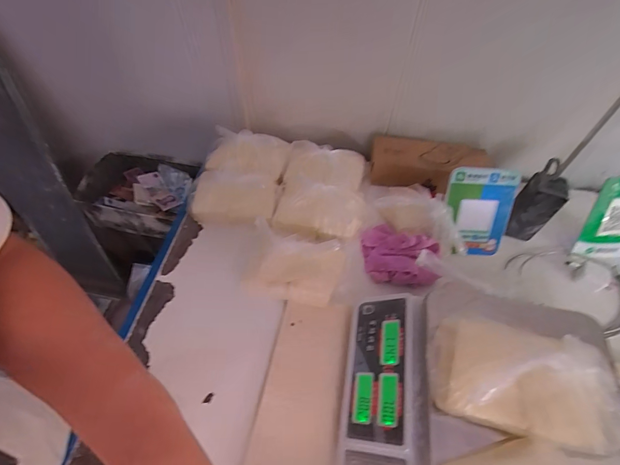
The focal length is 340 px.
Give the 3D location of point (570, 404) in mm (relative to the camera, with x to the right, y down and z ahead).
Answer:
(253, 167, 333)

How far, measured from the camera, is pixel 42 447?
411 mm

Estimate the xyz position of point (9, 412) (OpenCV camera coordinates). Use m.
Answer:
(-0.356, 0.213, 0.402)

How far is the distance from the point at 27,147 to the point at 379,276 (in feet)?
3.352

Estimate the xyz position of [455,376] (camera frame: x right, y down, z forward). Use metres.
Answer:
(0.151, 0.149, 0.355)

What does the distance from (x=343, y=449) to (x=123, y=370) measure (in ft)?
0.936

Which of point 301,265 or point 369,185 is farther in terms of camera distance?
point 369,185

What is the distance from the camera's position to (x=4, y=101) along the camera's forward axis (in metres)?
0.857

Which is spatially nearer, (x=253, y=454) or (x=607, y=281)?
(x=253, y=454)

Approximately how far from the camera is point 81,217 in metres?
1.160

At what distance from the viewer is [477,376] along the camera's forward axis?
0.346 meters

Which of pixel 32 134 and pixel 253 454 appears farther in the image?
pixel 32 134

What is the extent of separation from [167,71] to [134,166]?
28.5 centimetres

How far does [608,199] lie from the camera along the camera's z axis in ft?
1.938

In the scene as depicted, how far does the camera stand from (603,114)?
661 mm

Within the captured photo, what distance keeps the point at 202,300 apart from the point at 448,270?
0.398 meters

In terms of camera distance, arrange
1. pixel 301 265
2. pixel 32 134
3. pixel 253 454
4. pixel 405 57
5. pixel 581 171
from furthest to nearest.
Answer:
pixel 32 134 > pixel 581 171 > pixel 405 57 > pixel 301 265 > pixel 253 454

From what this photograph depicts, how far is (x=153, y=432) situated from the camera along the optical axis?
245 mm

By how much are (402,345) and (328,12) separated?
1.409ft

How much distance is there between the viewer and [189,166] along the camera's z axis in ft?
3.191

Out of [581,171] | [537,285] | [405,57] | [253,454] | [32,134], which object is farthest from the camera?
[32,134]

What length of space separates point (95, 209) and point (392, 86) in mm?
805

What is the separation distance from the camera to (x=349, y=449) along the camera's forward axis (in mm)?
414
